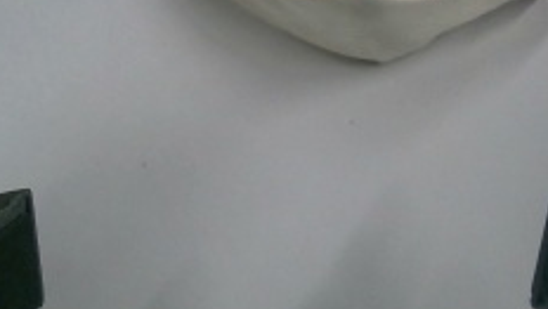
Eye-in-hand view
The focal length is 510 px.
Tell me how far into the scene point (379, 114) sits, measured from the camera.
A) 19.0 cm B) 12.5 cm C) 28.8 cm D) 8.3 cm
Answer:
A)
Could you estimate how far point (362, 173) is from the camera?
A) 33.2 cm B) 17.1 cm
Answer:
B)
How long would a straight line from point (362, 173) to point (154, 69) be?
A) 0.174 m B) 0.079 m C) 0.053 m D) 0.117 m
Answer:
B)
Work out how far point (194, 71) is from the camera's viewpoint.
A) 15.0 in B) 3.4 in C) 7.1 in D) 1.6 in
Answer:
C)
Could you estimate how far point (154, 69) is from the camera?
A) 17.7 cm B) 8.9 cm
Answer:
A)
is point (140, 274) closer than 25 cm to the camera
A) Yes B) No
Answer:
A)
